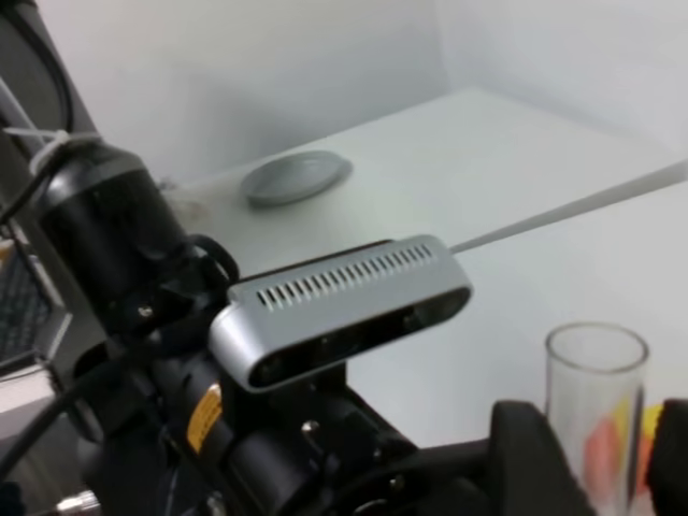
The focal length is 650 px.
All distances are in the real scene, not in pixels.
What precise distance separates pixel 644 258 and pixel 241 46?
0.899 m

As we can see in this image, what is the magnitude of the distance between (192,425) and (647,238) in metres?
0.588

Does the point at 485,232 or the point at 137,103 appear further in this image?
the point at 137,103

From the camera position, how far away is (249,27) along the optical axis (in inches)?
49.75

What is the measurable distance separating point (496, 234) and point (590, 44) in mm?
354

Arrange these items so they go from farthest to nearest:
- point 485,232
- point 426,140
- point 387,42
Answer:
point 387,42 > point 426,140 > point 485,232

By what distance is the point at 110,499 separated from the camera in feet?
1.479

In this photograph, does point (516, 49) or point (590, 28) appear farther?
point (516, 49)

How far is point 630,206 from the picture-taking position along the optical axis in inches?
29.47

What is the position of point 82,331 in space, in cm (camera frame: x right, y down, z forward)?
(-16.6, 3.6, 43.6)

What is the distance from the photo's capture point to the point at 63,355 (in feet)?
1.424

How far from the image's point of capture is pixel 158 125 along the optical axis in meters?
1.314

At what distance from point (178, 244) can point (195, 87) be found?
41.71 inches

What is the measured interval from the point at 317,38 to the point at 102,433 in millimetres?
1044

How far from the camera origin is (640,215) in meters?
0.727

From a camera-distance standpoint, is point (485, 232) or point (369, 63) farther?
point (369, 63)

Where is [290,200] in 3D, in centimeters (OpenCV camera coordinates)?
(-6.6, -12.2, 103.2)

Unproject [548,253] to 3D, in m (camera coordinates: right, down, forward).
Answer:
(0.233, -0.026, 0.708)

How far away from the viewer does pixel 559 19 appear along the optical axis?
0.980m

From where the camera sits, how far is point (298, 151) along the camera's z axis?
4.047 feet

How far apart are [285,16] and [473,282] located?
80.4cm

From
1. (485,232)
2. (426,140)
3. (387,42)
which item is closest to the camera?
(485,232)

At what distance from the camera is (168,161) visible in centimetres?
135.3
